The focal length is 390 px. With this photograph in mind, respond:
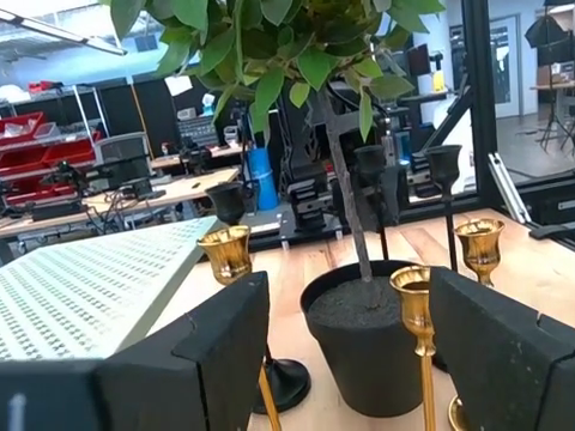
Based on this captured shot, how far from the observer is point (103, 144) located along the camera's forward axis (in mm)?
2955

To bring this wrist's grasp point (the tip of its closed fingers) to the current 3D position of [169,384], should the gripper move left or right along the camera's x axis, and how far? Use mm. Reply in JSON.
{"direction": "left", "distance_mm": 34}

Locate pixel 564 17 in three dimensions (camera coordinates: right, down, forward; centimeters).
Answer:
(302.4, -216.6, 399.3)

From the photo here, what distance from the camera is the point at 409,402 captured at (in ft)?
1.008

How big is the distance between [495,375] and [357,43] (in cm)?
20.4

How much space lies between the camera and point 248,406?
8.6 centimetres

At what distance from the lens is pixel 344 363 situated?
30.0 cm

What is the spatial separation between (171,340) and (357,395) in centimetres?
28.9

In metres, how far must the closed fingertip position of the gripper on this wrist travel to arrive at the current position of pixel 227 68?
0.177

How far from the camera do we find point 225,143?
4775 millimetres

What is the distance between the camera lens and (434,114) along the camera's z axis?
3.664 metres

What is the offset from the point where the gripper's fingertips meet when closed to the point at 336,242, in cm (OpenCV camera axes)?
(7.5, 3.1, 62.8)

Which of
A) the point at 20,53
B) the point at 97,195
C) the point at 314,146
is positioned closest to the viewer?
the point at 314,146

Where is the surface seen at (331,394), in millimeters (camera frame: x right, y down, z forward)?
(41, 166, 355)

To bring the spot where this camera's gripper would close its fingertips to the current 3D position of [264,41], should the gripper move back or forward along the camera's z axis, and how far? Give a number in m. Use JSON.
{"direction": "forward", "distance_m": 0.123}

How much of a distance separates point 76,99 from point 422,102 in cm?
382.2

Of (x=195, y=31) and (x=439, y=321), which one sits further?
(x=195, y=31)

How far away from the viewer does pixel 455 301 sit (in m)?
0.085

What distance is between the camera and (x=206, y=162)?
107.02 inches

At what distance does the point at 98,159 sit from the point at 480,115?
9.318 feet

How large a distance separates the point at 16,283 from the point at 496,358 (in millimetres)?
412

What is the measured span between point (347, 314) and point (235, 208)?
0.129m

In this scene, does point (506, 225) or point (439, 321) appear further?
point (506, 225)

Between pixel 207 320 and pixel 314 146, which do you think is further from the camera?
pixel 314 146

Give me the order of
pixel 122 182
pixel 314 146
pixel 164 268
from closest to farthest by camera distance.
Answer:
pixel 164 268, pixel 314 146, pixel 122 182

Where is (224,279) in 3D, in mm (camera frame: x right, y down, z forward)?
(-37, 38, 232)

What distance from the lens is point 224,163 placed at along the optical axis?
461.4 centimetres
